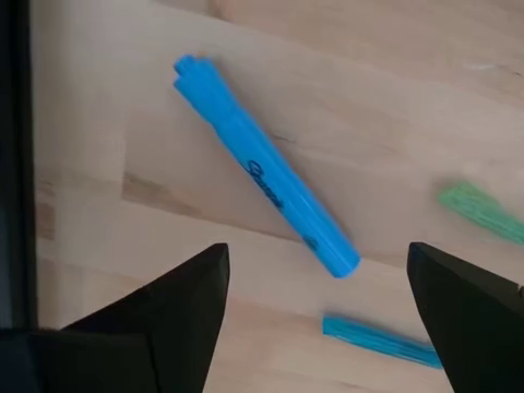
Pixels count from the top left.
If y increases upward from the bottom of the image, is the y of the blue marker at 201,85 minus the y of the green marker at 463,198 positive or negative?
positive

If I push the green marker at 463,198 from its left side, will it move toward the centre or away from the centre of the photo?
away from the centre

Viewed upside down, would the blue marker at 201,85 look higher in the photo than the green marker at 463,198?
no

